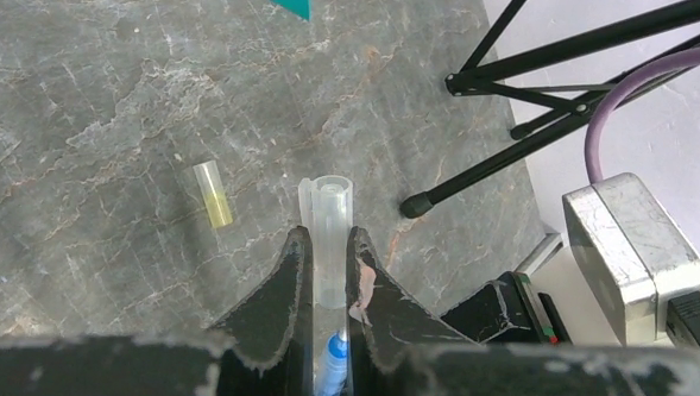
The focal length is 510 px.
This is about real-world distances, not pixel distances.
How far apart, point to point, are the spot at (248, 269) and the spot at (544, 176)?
approx. 47.1 centimetres

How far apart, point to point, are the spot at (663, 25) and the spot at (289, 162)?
approx. 30.0 centimetres

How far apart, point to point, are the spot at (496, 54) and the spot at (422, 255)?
approx. 30.7 centimetres

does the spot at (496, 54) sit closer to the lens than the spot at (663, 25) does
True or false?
false

